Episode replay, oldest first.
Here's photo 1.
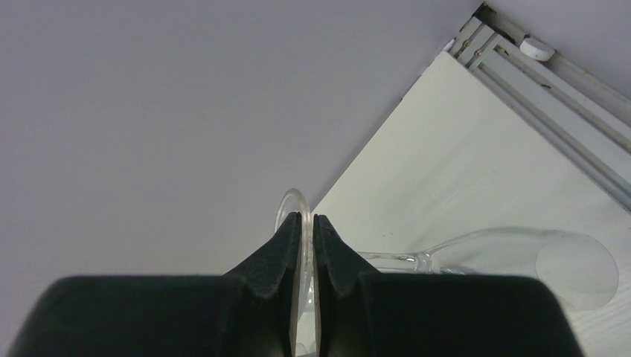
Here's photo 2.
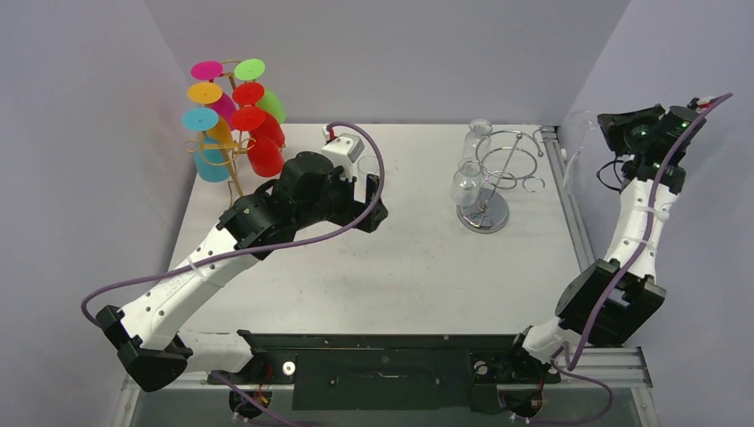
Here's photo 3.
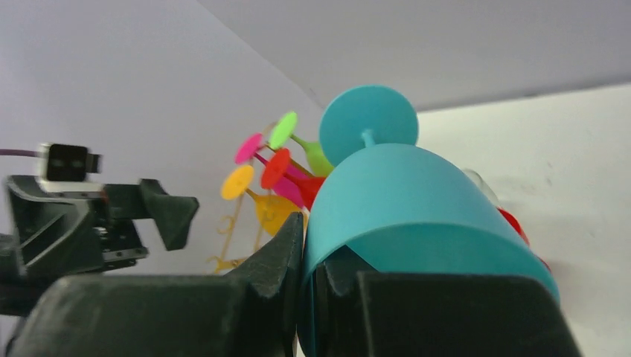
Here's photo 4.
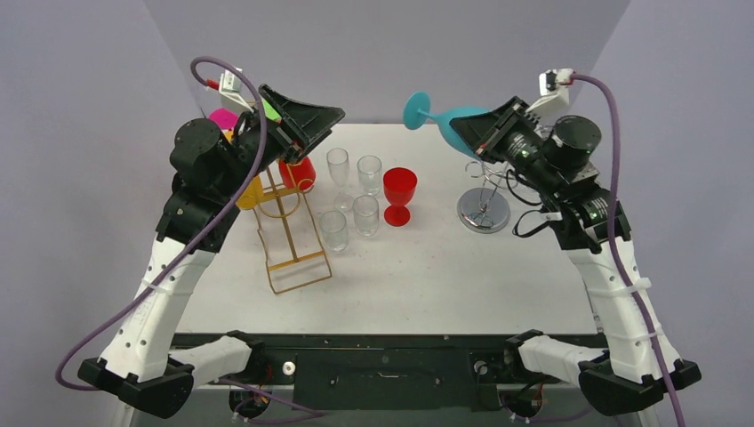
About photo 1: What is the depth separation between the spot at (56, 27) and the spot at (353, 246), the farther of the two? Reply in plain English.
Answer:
Around 11.0 inches, I think.
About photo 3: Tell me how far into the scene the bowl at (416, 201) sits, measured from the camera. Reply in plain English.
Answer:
3.7 inches, roughly.
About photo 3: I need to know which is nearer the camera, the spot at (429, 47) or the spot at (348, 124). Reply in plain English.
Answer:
The spot at (348, 124), I think.
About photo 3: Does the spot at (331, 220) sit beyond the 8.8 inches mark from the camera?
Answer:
No
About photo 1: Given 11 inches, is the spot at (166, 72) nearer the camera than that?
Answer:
No
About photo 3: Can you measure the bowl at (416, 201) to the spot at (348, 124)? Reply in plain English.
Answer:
~6.1 inches
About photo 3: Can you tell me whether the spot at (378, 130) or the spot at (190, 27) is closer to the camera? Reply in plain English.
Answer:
Looks like the spot at (378, 130).
